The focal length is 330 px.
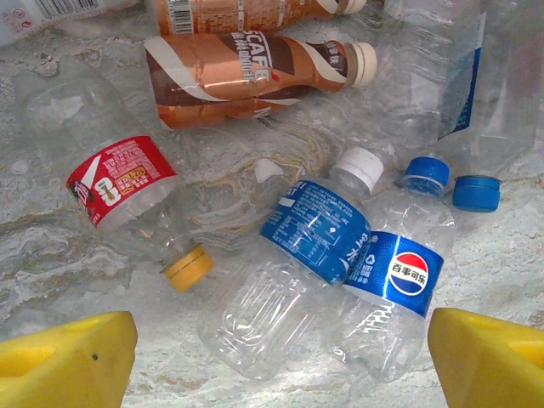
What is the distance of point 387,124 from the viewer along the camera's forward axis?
0.276 m

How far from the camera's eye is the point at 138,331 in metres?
0.240

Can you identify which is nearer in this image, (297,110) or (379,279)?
(379,279)

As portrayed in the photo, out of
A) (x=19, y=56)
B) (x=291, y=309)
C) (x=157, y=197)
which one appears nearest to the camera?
(x=157, y=197)

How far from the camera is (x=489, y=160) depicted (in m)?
0.242

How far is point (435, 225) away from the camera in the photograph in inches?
8.70

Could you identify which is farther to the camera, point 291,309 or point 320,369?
point 320,369

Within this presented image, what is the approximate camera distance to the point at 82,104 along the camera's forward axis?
196mm

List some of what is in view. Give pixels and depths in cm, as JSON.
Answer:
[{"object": "bottles", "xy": [314, 229], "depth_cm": 19.8}]

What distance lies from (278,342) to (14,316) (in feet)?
0.607

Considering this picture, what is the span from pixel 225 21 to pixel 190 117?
7.1 centimetres

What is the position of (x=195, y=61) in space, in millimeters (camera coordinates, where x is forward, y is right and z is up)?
(197, -48, 85)

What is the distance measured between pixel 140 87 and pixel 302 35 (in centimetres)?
13.6

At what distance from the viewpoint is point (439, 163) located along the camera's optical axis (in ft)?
0.805

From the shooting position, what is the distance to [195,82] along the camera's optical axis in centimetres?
19.7

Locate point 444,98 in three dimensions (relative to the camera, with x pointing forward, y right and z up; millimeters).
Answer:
(267, 136, 86)

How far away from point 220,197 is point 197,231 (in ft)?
0.101

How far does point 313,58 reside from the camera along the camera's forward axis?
0.751ft
